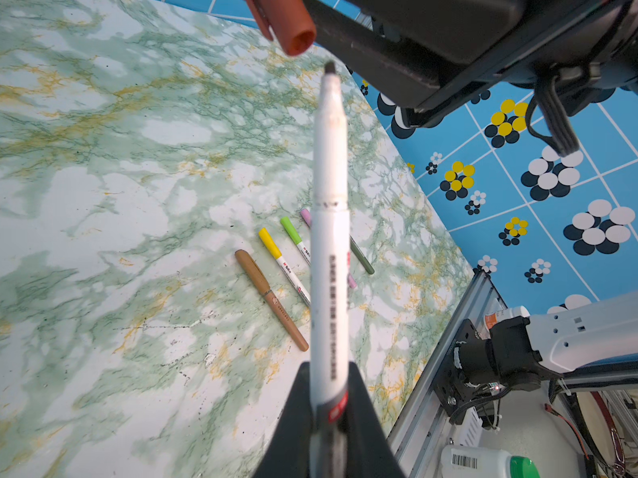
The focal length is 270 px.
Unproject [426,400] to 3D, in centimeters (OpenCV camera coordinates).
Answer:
(16.4, 22.6, 42.0)

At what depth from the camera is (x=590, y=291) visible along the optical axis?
0.59 metres

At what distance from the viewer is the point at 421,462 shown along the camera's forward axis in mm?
372

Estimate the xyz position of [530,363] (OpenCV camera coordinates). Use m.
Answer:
(0.291, 0.160, 0.374)

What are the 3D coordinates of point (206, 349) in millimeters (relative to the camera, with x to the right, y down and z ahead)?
(-110, 101, 277)

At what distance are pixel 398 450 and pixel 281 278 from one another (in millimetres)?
255

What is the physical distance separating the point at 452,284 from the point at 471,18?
607mm

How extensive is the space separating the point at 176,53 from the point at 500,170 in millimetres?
706

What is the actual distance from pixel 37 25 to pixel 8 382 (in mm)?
349

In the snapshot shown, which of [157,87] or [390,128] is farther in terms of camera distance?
[390,128]

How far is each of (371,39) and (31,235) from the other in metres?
0.30

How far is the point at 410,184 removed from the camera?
26.84 inches

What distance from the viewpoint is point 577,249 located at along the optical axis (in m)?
0.59

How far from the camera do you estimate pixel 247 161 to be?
40.2cm

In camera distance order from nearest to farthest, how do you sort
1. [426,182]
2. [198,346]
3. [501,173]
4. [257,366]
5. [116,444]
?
1. [116,444]
2. [198,346]
3. [257,366]
4. [501,173]
5. [426,182]

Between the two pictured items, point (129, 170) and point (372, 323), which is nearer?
point (129, 170)

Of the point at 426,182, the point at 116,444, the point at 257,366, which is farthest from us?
the point at 426,182

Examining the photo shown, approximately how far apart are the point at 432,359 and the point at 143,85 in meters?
0.58

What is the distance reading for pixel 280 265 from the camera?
35.6 cm

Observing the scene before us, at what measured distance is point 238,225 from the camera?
13.80 inches

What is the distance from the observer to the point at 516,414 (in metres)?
0.53

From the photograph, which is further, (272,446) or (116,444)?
(116,444)

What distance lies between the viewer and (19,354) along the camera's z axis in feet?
0.69
